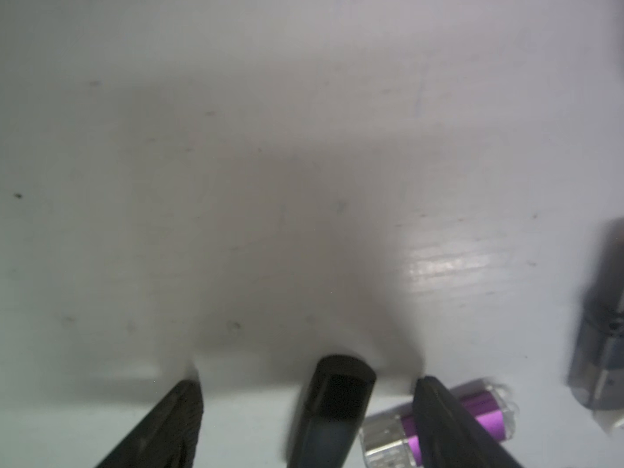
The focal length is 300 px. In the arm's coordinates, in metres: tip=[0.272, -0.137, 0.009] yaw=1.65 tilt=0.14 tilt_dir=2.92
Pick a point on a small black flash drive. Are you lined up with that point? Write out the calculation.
Small black flash drive: at (330, 421)
Going straight down, the gripper lands at: (312, 392)
Error right in the image ~ 0.005 m
Error up in the image ~ -0.001 m
Image right, in the arm's axes = (cos(yaw), sin(yaw)) = (cos(1.65), sin(1.65)) = (-0.079, 0.997)
Image up, in the arm's axes = (-sin(yaw), cos(yaw)) = (-0.997, -0.079)
Move = error right * image right + error up * image up = 0.005 * (-0.079, 0.997) + (-0.001) * (-0.997, -0.079) = (0.001, 0.005) m
Target = tip + move = (0.272, -0.137) + (0.001, 0.005) = (0.273, -0.132) m
Distance to move = sqrt(0.001**2 + 0.005**2) = 0.005 m
Lined up (within 0.02 m)? 0.005 < 0.02, so yes
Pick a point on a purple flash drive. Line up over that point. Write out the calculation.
Purple flash drive: at (483, 409)
Going straight down, the gripper lands at: (312, 392)
Error right in the image ~ 0.054 m
Error up in the image ~ -0.004 m
Image right, in the arm's axes = (cos(yaw), sin(yaw)) = (cos(1.65), sin(1.65)) = (-0.079, 0.997)
Image up, in the arm's axes = (-sin(yaw), cos(yaw)) = (-0.997, -0.079)
Move = error right * image right + error up * image up = 0.054 * (-0.079, 0.997) + (-0.004) * (-0.997, -0.079) = (0.000, 0.054) m
Target = tip + move = (0.272, -0.137) + (0.000, 0.054) = (0.272, -0.083) m
Distance to move = sqrt(0.000**2 + 0.054**2) = 0.054 m
Already lined up (within 0.02 m)? 0.054 >= 0.02, so no
